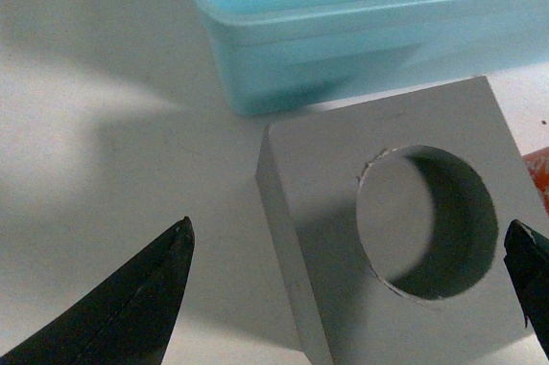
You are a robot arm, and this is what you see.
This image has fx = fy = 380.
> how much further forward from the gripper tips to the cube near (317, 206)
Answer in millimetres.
15 millimetres from the fingertips.
